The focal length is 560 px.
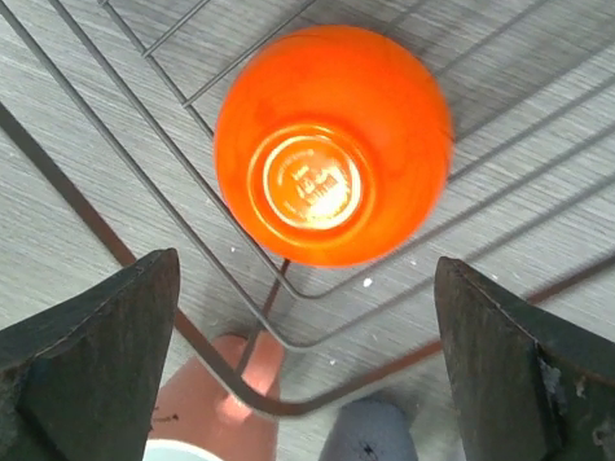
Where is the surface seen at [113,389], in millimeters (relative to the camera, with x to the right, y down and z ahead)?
(-36, 29, 105)

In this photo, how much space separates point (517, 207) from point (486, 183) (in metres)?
0.021

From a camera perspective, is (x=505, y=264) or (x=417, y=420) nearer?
(x=505, y=264)

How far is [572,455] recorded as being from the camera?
0.072 metres

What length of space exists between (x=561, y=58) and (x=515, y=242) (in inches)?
3.84

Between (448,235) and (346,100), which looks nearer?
(346,100)

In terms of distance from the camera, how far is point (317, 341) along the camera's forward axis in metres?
0.350

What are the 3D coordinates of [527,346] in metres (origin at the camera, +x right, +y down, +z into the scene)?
(0.034, 0.018, 0.086)

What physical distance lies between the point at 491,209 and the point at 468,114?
5.3 centimetres

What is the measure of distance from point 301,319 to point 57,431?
0.870 feet

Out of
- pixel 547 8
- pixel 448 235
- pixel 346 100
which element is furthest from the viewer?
pixel 448 235

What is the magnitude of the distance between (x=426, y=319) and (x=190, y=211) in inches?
5.94

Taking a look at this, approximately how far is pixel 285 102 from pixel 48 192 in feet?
0.655

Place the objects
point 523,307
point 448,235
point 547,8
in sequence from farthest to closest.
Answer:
1. point 448,235
2. point 547,8
3. point 523,307

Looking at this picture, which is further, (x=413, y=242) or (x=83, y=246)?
(x=83, y=246)

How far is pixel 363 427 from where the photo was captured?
0.333 m

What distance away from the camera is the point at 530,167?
0.921ft

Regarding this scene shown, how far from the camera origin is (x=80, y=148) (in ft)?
1.052

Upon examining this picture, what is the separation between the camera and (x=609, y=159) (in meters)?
0.272

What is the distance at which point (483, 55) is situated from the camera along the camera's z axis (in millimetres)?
261

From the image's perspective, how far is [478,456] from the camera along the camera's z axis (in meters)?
0.111

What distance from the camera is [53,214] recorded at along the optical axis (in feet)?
1.126

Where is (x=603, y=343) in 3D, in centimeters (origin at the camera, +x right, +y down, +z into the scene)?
(4.7, 1.8, 8.9)
